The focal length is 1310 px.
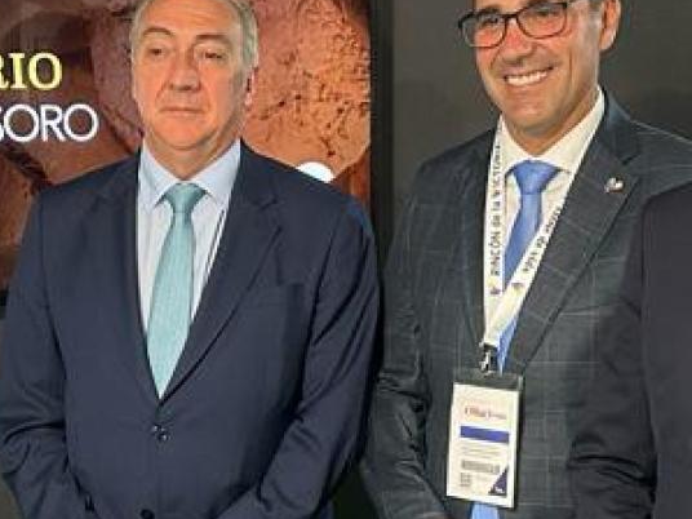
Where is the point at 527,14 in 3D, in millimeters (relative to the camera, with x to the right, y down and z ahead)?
(277, -374, 1984)

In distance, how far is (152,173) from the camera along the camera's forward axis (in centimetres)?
221

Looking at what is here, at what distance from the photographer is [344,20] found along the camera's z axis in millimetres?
2720

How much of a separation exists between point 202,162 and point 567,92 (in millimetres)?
616

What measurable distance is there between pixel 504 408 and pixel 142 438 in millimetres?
571

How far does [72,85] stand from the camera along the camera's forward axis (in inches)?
103

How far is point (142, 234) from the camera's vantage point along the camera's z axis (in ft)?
7.22

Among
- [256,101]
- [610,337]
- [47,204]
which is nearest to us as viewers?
[610,337]

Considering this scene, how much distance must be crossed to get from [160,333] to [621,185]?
77cm

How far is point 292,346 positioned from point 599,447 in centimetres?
53

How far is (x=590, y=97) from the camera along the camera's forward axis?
6.72 ft

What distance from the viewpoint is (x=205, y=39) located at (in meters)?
2.14

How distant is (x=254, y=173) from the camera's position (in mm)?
2221

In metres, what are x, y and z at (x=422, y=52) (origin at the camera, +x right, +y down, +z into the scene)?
(0.17, -0.45, 2.81)

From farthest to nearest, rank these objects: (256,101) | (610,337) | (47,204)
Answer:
(256,101) → (47,204) → (610,337)

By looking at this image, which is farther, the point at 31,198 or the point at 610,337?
the point at 31,198

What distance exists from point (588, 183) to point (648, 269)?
0.70 ft

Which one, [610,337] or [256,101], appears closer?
[610,337]

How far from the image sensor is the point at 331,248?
215 cm

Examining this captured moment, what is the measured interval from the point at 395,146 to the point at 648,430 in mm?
1160

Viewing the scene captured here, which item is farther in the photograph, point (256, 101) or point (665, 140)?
point (256, 101)

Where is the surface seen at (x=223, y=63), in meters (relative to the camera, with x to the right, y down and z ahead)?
(-0.20, -0.32, 2.15)

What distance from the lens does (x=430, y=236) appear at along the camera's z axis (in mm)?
2131
